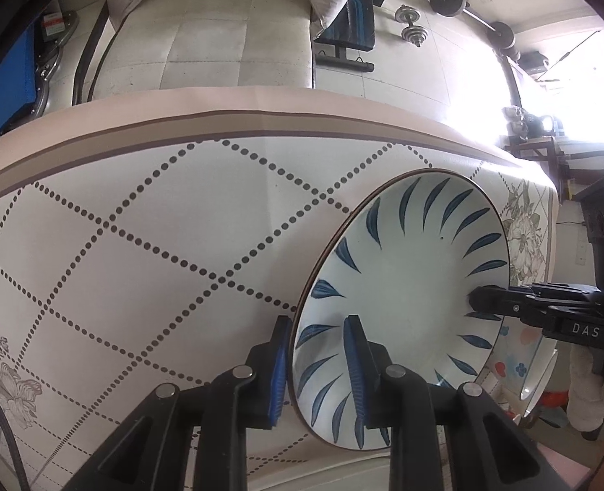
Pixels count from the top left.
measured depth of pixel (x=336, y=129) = 12.7cm.
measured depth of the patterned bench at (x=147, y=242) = 10.1cm.
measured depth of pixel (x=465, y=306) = 16.6cm.
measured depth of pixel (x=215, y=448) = 4.5cm.
